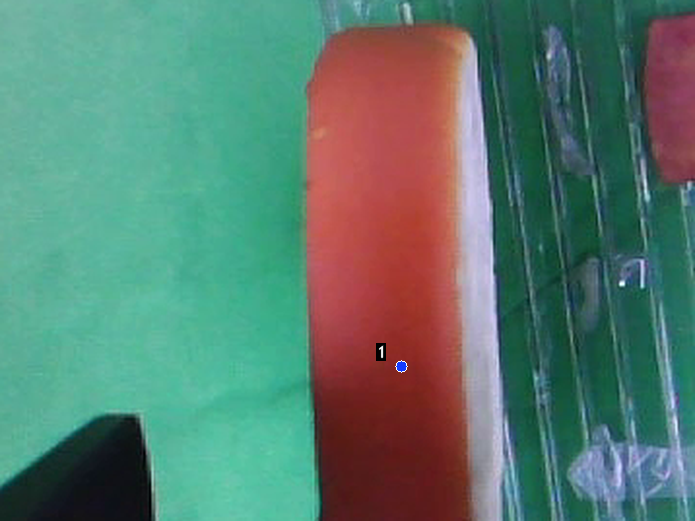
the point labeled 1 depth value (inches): 4
